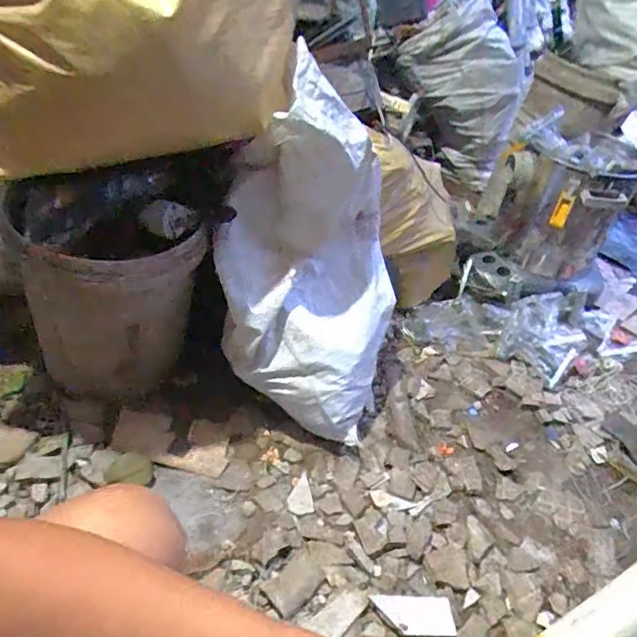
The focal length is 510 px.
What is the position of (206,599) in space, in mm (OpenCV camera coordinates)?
(-65, 163, 296)

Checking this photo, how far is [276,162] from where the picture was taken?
2.744ft

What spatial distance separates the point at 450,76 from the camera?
5.419ft

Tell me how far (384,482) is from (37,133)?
30.37 inches

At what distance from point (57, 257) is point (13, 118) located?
18.6cm

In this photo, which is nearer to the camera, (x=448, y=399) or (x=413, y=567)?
(x=413, y=567)

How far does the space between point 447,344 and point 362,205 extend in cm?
43.8

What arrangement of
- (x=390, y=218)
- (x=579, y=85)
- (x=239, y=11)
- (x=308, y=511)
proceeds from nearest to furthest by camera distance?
(x=239, y=11) < (x=308, y=511) < (x=390, y=218) < (x=579, y=85)

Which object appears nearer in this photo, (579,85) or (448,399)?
(448,399)

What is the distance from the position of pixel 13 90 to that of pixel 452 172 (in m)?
1.56

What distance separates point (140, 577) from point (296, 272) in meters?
0.66

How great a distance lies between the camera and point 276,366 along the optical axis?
0.90 metres

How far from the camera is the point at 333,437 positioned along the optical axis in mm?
946

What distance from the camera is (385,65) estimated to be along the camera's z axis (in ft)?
5.73

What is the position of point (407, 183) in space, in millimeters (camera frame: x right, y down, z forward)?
(192, -292, 1109)

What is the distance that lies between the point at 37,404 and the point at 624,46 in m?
1.67

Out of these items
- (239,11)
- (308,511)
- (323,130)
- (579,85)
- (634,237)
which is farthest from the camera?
(634,237)

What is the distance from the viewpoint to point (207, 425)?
97.2cm

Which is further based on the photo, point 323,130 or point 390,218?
point 390,218

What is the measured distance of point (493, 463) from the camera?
0.99 m

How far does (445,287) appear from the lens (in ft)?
4.49

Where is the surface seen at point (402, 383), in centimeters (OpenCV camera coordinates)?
(18.3, 14.1, 110.9)

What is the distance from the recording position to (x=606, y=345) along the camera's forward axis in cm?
126.4
